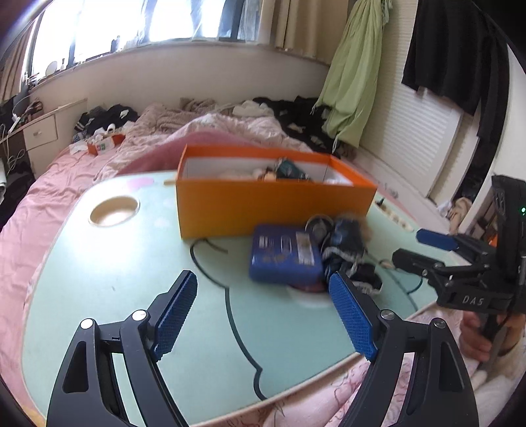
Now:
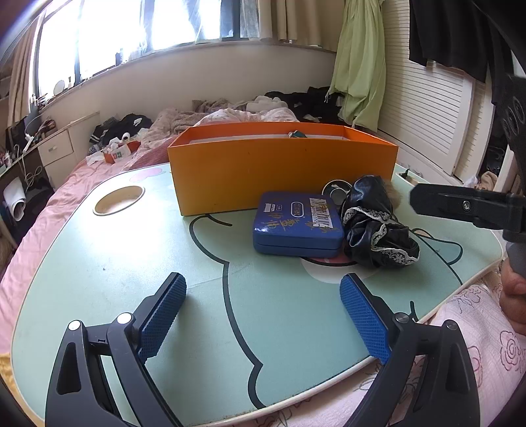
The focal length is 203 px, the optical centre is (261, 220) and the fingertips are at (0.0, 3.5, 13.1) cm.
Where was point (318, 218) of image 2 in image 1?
[303, 256]
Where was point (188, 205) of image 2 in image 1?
[188, 230]
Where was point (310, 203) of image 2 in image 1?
[296, 239]
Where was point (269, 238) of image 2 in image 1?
[263, 271]
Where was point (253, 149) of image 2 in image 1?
[252, 189]
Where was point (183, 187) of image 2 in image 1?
[186, 215]
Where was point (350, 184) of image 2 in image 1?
[330, 220]
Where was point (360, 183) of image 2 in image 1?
[339, 227]
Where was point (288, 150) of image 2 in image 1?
[281, 191]
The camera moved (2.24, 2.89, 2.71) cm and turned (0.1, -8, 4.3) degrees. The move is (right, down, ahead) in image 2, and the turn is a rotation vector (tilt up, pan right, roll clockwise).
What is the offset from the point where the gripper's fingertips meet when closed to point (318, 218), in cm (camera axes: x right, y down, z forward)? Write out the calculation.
In image 1: (303, 256)
Lens distortion: small
With the camera's turn undone = (303, 256) rotated by (-0.1, 8, -4.3) degrees = (336, 253)
Shift in y = 253 - 218 = 35 px
Pixels from centre = 253 - 220 = 33 px
Depth = (focal length * move down - pixels from centre * move ahead) / shift = (203 * 2.89 - 33 * 2.71) / 35 = (586.67 - 89.43) / 35 = 497.24 / 35 = 14.2 cm
Right of the camera = (x - centre x) * depth / focal length = (318 - 261) * 14.2 / 203 = 4.0 cm
Down from the camera = (y - centre y) * depth / focal length = (218 - 220) * 14.2 / 203 = -0.1 cm
From the fingertips = (right, down, depth) - fingertips = (4.0, -0.1, 14.2) - (0.0, 3.5, 13.1) = (4.0, -3.6, 1.1) cm
Between the fingers? no
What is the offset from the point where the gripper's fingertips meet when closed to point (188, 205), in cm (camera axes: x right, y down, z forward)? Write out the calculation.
In image 1: (188, 230)
Lens distortion: small
With the camera's turn undone = (188, 230) rotated by (-0.1, 8, -4.3) degrees = (220, 234)
Shift in x = 220 - 188 = 32 px
Pixels from centre = 220 - 261 = -41 px
Depth = (focal length * move right - pixels from centre * move ahead) / shift = (203 * 2.24 - (-41) * 2.71) / 32 = (454.72 - (-111.11)) / 32 = 565.83 / 32 = 17.7 cm
Right of the camera ≈ -6.7 cm
Down from the camera ≈ -1.4 cm
From the fingertips = (right, down, depth) - fingertips = (-6.7, -1.4, 17.7) - (0.0, 3.5, 13.1) = (-6.7, -4.9, 4.6) cm
Between the fingers? no
